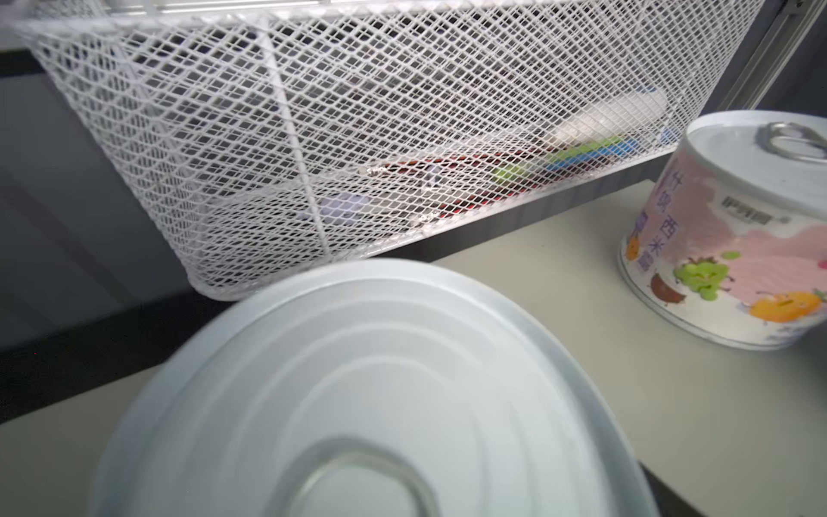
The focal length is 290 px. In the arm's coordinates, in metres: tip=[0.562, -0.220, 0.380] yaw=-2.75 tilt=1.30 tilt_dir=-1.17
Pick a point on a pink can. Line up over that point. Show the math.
Pink can: at (725, 244)
Where the gripper would land: (413, 439)
Error right in the image: about 0.117 m
Error up in the image: about 0.044 m
Image right, in the arm's axes = (cos(yaw), sin(yaw)) = (cos(-2.75), sin(-2.75)) = (-0.924, -0.382)
Image up, in the arm's axes = (-sin(yaw), cos(yaw)) = (0.382, -0.924)
Move = error right * image right + error up * image up = 0.117 * (-0.924, -0.382) + 0.044 * (0.382, -0.924) = (-0.091, -0.085) m
Target = tip + move = (0.562, -0.220) + (-0.091, -0.085) = (0.471, -0.305) m
Distance to move = sqrt((-0.091)^2 + (-0.085)^2) = 0.125 m
Lined up already (within 0.02 m)? 0.125 >= 0.02, so no
